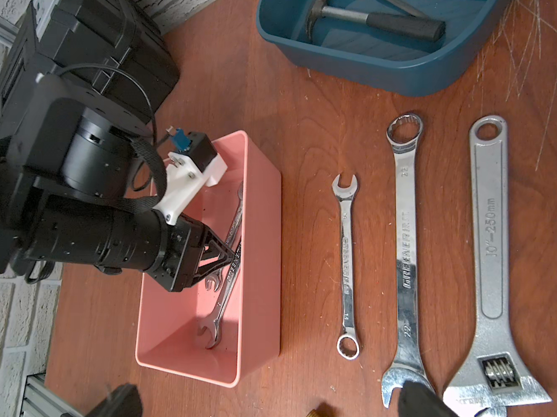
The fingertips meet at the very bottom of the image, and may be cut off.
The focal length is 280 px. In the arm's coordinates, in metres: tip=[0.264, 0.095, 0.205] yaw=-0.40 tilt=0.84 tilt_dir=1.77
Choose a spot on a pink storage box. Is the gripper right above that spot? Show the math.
Pink storage box: pixel (262, 255)
Where the gripper would land: (391, 341)
Error right in the picture ≈ -0.113 m
Error up in the picture ≈ 0.077 m
Picture right, in the arm's axes = (cos(yaw), sin(yaw)) = (cos(-0.40), sin(-0.40)) = (0.921, -0.389)
Picture up, in the arm's axes = (-sin(yaw), cos(yaw)) = (0.389, 0.921)
Move = error right × picture right + error up × picture up = -0.113 × (0.921, -0.389) + 0.077 × (0.389, 0.921) = (-0.074, 0.115) m
New position = tip + move = (0.264, 0.095) + (-0.074, 0.115) = (0.190, 0.210) m
Length of the move = √((-0.074)² + 0.115²) = 0.137 m
Lined up (within 0.02 m)? 0.137 ≥ 0.02, so no
